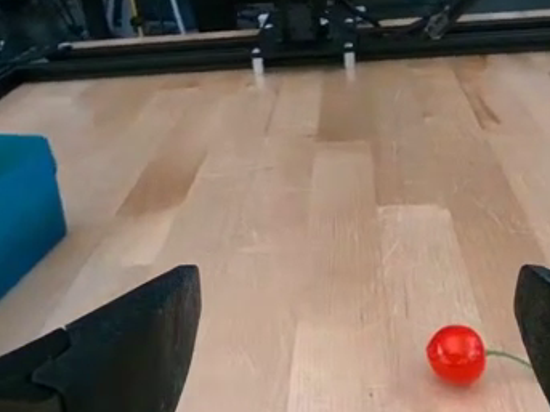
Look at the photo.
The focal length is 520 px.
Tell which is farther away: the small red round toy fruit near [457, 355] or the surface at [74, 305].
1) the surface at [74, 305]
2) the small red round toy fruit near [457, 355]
1) the surface at [74, 305]
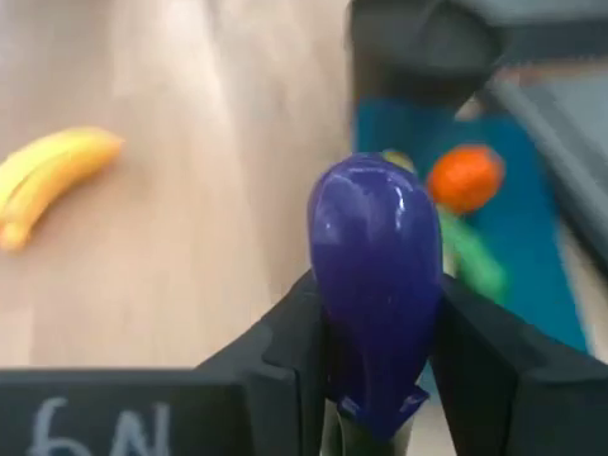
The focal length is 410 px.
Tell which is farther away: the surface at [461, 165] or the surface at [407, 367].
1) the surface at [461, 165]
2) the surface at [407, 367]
1) the surface at [461, 165]
